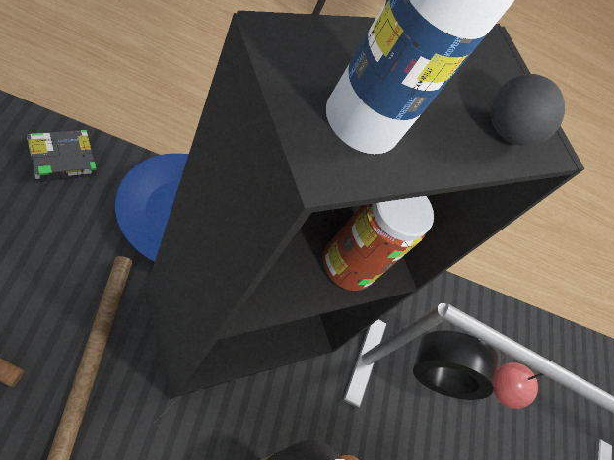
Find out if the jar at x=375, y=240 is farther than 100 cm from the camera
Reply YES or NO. NO
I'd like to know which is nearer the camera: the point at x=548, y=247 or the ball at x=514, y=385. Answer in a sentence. Comparing how far the point at x=548, y=247 and the ball at x=514, y=385 are from the camera, the nearer is the ball at x=514, y=385.
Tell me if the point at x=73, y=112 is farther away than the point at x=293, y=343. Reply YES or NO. YES
